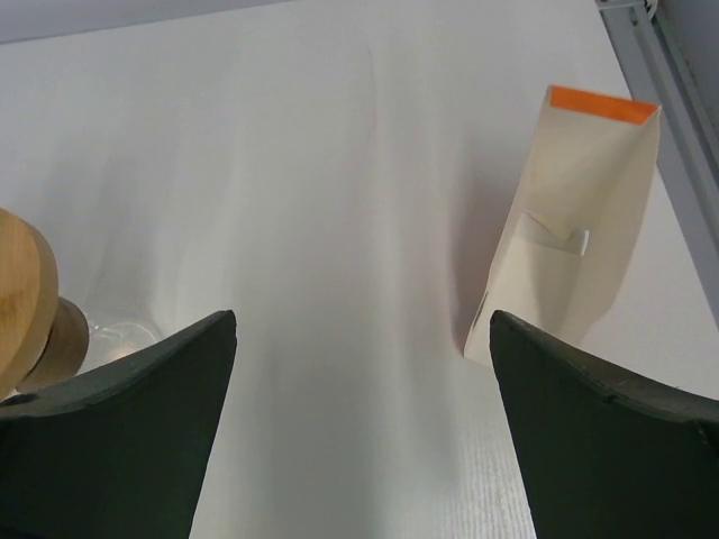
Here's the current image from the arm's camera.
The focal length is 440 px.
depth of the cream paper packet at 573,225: 313 millimeters
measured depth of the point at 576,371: 92 millimeters
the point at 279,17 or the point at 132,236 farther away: the point at 279,17
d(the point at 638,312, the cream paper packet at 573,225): 74 millimeters
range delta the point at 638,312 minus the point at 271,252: -51 millimeters
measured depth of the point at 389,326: 317 millimeters
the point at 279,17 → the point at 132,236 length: 273 millimeters
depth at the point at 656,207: 328 millimeters
